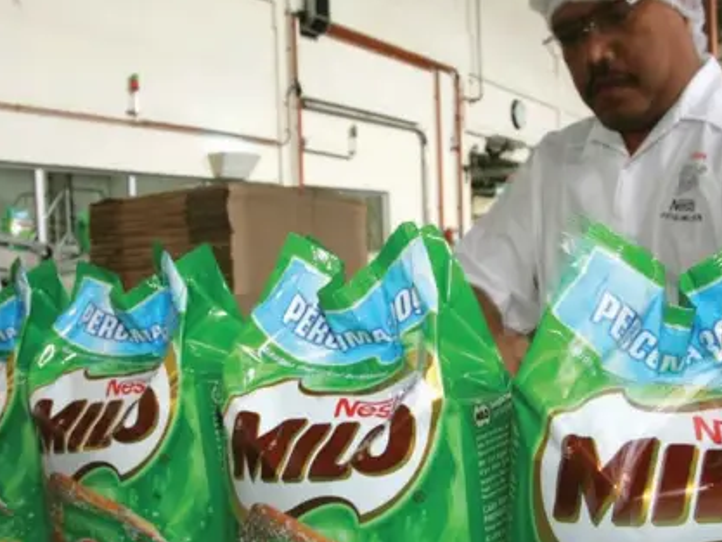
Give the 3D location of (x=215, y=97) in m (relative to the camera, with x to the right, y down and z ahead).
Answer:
(-0.82, -0.97, 4.57)

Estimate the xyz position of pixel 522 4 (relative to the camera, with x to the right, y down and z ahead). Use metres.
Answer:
(1.60, -2.65, 8.02)

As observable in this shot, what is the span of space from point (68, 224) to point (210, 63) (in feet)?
4.12

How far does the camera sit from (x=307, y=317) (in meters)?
0.59

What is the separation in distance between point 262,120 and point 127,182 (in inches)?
40.5

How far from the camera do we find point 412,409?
0.52 meters

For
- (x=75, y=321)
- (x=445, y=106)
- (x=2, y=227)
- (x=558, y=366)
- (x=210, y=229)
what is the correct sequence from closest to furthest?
(x=558, y=366) → (x=75, y=321) → (x=210, y=229) → (x=2, y=227) → (x=445, y=106)

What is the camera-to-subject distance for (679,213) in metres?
1.23

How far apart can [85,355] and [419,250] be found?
0.31 meters

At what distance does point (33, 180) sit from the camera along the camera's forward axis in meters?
3.72

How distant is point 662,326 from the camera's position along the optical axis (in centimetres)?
52

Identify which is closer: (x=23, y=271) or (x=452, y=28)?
(x=23, y=271)

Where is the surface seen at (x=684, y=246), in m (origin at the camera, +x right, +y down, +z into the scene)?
(0.48, -0.04, 1.21)

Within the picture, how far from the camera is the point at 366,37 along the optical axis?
221 inches

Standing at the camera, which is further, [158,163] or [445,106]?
[445,106]

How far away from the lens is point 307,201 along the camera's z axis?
3.36 m

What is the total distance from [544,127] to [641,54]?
7452mm

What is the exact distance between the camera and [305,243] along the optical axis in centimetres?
61

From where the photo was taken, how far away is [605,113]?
1.28 m

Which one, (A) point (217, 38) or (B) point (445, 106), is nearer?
(A) point (217, 38)

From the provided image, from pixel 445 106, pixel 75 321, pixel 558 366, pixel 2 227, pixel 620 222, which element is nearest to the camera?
pixel 558 366

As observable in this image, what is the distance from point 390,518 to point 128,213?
9.36 feet

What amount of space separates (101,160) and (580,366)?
377 centimetres
